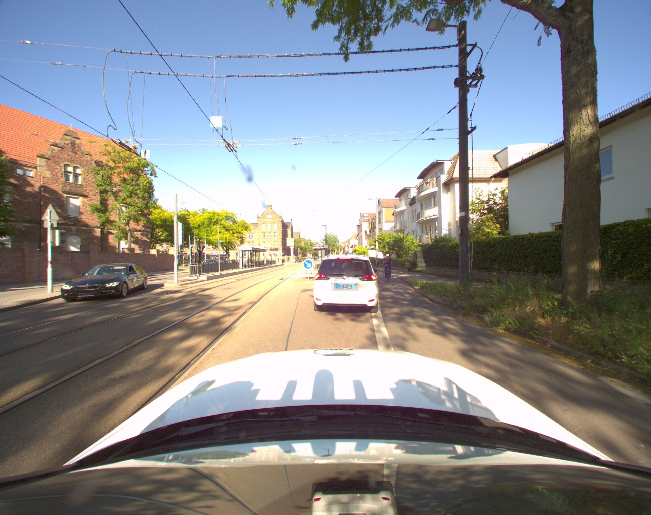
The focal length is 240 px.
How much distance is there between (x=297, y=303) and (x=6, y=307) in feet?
31.5

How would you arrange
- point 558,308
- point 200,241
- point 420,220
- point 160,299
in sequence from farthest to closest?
point 200,241
point 420,220
point 160,299
point 558,308

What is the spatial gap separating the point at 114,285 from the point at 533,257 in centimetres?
1660

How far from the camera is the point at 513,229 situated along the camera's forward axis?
1658cm

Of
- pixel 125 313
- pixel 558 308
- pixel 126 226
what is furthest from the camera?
pixel 126 226

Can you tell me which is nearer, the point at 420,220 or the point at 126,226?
the point at 420,220

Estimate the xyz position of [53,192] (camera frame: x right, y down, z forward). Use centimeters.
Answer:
(-3312, -745, 2915)

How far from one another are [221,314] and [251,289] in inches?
208

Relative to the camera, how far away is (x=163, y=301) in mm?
9297

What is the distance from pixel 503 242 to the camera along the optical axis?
35.7 feet

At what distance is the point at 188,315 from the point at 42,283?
16893 millimetres

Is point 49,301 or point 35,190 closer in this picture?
point 49,301

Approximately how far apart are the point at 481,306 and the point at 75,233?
43755 mm

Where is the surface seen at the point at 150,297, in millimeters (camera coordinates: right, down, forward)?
(-7726, 1764, 10490)

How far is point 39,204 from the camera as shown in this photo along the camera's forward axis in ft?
93.7

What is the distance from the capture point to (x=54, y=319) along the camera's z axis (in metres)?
6.69

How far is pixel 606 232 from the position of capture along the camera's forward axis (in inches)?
273

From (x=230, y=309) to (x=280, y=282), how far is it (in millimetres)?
8094

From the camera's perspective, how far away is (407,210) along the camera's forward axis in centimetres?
3478

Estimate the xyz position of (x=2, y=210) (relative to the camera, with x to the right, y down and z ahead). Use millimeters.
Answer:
(-21121, -2875, 15699)

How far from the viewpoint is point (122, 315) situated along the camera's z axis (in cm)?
712

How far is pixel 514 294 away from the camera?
5415 mm

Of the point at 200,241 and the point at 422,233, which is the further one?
the point at 200,241
